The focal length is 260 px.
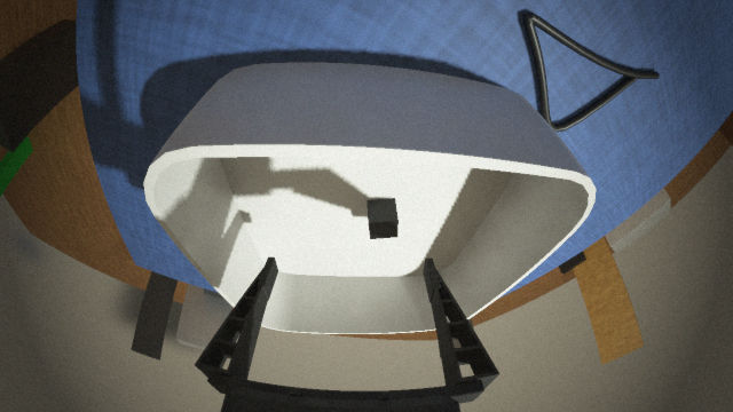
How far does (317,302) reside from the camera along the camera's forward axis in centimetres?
24.5

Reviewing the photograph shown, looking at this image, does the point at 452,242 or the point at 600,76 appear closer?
the point at 600,76

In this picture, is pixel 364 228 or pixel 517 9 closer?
pixel 517 9

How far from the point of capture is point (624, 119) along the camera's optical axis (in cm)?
12.0

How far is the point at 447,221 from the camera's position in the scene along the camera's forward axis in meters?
0.199

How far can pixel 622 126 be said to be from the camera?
4.92 inches

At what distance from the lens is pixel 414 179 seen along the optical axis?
162mm

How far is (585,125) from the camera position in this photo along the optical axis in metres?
0.129

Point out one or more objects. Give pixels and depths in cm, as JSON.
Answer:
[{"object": "bin", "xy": [331, 196], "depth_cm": 17.2}, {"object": "block", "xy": [383, 219], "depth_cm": 16.5}]

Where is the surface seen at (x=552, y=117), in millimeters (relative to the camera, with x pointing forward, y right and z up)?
(127, 114, 54)

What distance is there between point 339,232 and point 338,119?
13.9 cm

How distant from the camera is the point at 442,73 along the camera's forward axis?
11.2 centimetres

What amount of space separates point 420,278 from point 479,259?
8.4 centimetres

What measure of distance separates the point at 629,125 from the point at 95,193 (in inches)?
109.71

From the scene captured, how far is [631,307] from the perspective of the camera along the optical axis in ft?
4.547

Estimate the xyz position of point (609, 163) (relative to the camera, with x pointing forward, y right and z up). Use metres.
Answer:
(0.154, 0.206, 0.036)

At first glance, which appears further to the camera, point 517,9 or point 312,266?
point 312,266

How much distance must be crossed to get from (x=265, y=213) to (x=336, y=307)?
120mm
